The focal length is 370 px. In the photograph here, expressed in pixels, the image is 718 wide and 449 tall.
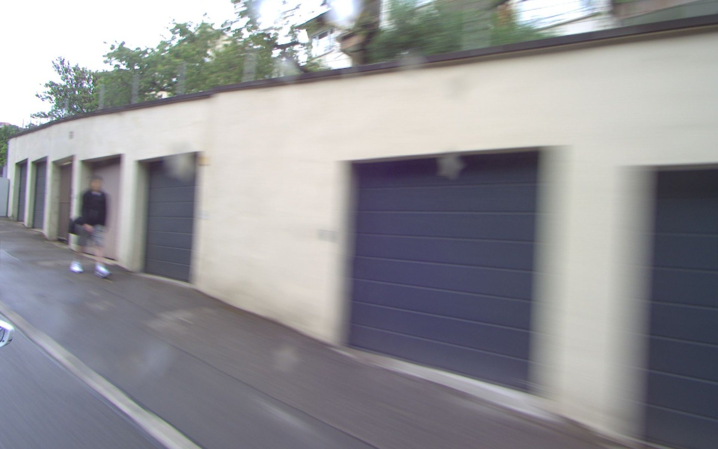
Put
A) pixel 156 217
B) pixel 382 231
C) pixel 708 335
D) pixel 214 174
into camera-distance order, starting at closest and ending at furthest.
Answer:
pixel 708 335
pixel 382 231
pixel 214 174
pixel 156 217

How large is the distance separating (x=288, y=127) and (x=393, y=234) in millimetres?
2089

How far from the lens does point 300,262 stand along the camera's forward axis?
16.0ft

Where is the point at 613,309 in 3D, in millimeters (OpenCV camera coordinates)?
(2110, 606, 3078)

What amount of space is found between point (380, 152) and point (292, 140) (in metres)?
1.41

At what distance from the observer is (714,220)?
294cm

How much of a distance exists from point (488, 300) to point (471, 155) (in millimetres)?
1464

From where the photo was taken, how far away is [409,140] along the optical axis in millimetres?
4106

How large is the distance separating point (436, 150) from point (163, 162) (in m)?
6.05

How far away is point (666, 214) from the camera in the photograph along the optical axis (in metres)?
3.13

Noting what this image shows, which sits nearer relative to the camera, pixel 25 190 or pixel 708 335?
pixel 708 335

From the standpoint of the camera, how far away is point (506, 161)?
3.69 meters

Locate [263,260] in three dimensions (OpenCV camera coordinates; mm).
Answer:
(-1389, 356, 5245)

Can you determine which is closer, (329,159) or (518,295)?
(518,295)

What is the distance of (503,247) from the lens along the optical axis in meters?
3.71

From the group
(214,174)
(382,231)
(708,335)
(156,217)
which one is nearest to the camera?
(708,335)

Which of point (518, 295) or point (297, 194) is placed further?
point (297, 194)

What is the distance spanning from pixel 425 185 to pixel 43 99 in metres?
42.1

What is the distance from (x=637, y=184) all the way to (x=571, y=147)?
0.59 meters

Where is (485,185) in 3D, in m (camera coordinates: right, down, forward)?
(1.29, -0.49, 3.81)

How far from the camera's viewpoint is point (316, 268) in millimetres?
4744

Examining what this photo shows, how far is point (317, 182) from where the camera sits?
15.7 feet

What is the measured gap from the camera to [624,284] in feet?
10.0
